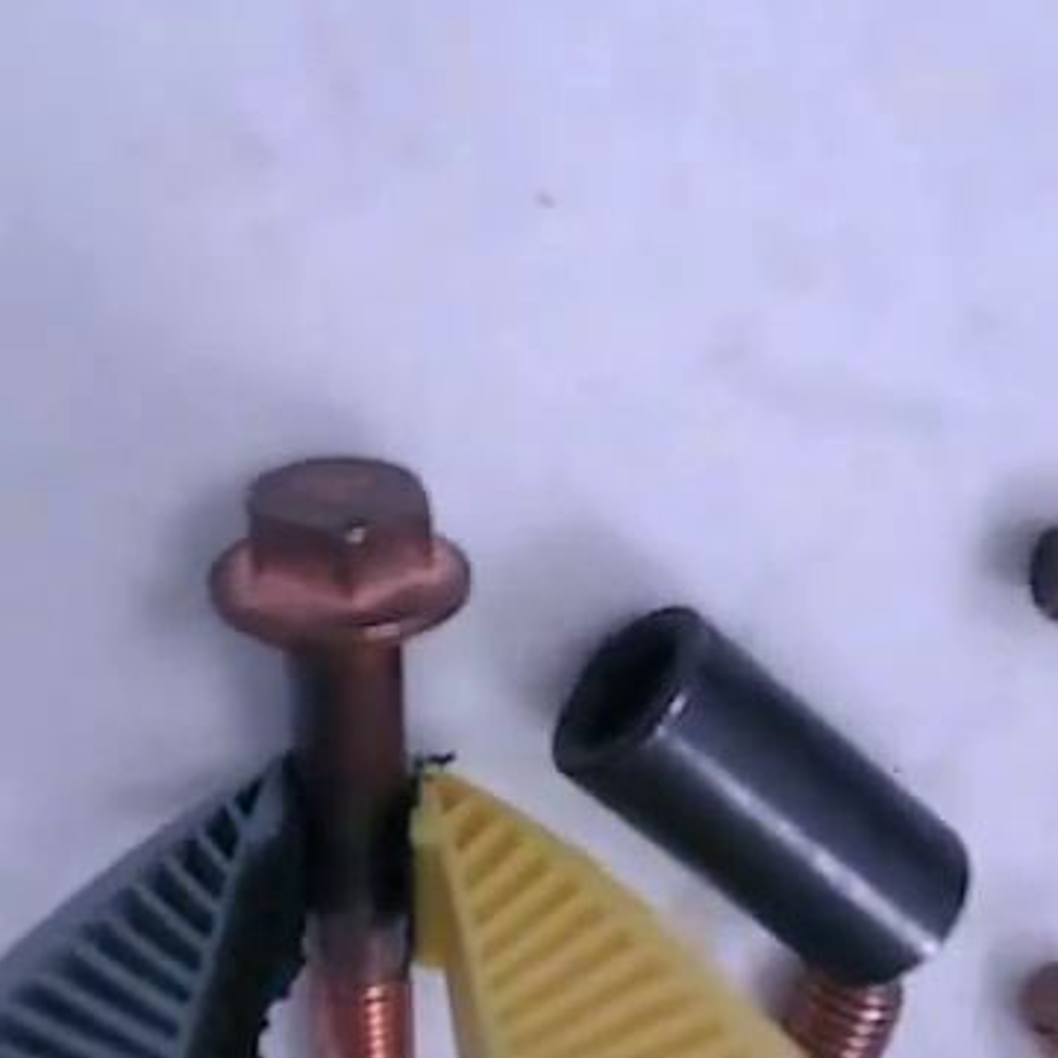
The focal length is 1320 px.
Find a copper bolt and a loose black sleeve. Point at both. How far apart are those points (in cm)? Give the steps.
Copper bolt: at (336, 559), depth ~ 10.3 cm
Loose black sleeve: at (762, 800), depth ~ 11.2 cm
Offset across the image ~ 4.1 cm
Depth offset = 11.2 - 10.3 = 0.9 cm
Total distance = sqrt(offset across the image**2 + depth offset**2) = sqrt(4.1**2 + 0.9**2) = 4.2 cm
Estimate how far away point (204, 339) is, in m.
0.113
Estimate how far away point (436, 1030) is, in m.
0.132
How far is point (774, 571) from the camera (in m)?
0.122
